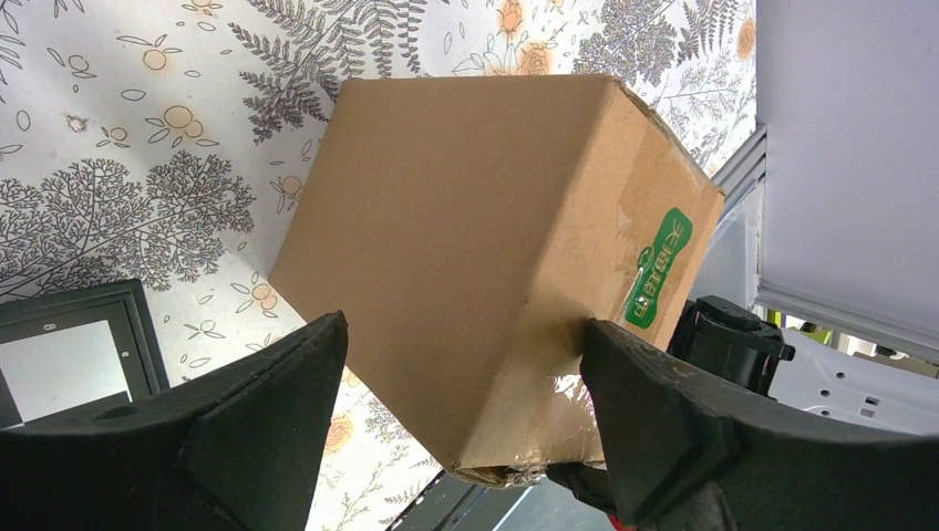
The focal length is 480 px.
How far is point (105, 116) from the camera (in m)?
0.199
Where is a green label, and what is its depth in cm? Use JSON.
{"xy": [657, 257], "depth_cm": 16.1}
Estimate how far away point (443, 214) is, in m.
0.156
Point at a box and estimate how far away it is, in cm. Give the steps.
Location: (509, 209)
Edges: (419, 441), (559, 76)
Apparent size = √((559 - 419)² + (441 - 76)²) = 391 px
Actual size ≈ 11.1 cm
Distance from the camera = focal length · actual size / apparent size = 480 · 11.1 / 391 = 13.6 cm
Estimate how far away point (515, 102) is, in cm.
14.4
